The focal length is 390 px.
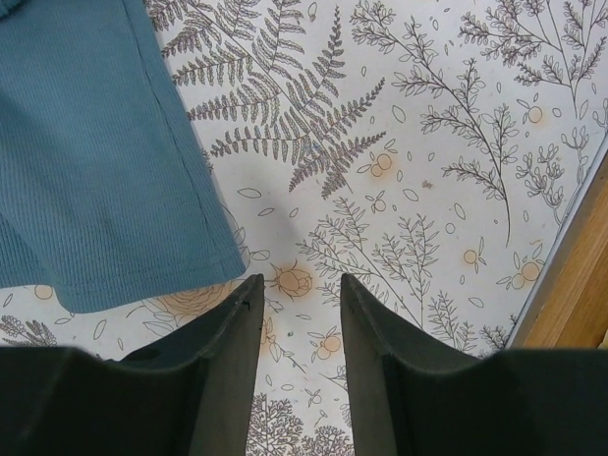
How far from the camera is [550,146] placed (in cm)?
22.5

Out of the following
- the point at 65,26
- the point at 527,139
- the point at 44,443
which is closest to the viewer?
the point at 44,443

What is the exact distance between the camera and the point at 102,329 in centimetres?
20.9

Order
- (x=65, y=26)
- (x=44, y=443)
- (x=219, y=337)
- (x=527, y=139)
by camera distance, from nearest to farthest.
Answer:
(x=44, y=443), (x=219, y=337), (x=65, y=26), (x=527, y=139)

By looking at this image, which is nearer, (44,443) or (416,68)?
(44,443)

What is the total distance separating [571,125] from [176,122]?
0.224m

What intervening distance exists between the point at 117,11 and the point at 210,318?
166mm

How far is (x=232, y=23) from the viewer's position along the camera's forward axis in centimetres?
19.4

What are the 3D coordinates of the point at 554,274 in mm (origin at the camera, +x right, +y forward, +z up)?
(152, 231, -28)

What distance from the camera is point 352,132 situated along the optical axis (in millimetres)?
210

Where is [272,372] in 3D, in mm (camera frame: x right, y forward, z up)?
(-18, 225, -85)

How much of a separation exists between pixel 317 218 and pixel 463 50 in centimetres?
12.2

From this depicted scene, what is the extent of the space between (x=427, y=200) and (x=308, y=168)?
71mm

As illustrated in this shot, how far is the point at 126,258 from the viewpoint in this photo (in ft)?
0.637

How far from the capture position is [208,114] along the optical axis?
0.199 metres

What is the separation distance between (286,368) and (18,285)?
0.149 m

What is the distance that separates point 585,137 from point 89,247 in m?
0.281

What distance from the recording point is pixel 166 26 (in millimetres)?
191

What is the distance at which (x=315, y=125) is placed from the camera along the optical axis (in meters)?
0.207

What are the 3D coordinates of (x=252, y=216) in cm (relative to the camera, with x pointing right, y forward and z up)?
(-2.8, 21.0, 0.6)

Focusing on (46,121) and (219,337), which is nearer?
(219,337)

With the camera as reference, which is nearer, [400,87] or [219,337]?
[219,337]

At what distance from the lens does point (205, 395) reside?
6.4 cm
